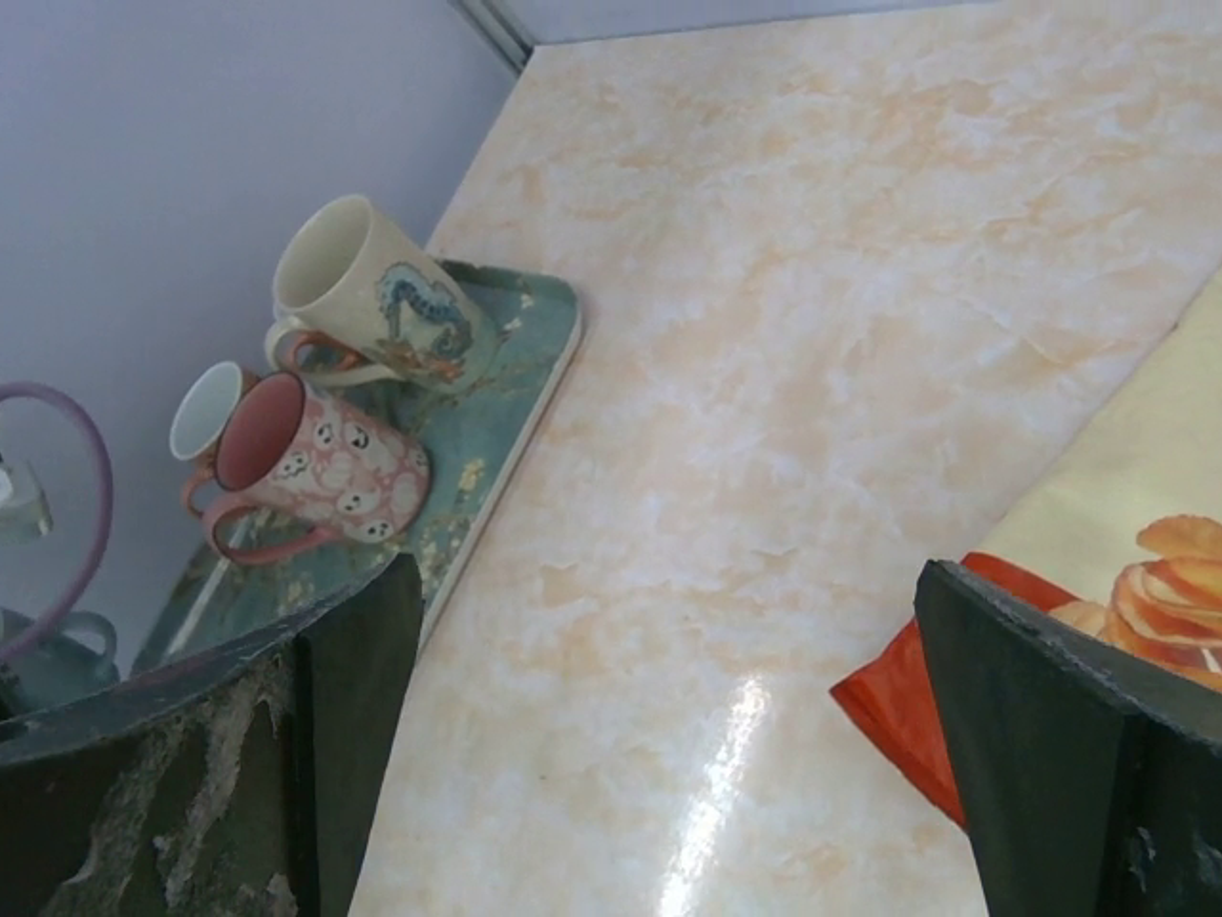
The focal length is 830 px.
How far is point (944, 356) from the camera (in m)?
0.454
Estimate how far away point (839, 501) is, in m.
0.451
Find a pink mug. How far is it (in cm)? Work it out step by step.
Pixel: (317, 463)
Opposite edges: (218, 443), (390, 537)
Apparent size = √((390 − 218)² + (537 − 443)²) = 196 px
Physical size ≈ 12.9 cm
Depth = focal length × physical size / apparent size = 830 × 12.9 / 196 = 54.6 cm
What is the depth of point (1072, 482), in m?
0.366
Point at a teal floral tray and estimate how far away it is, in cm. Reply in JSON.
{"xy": [474, 425], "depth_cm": 61.5}
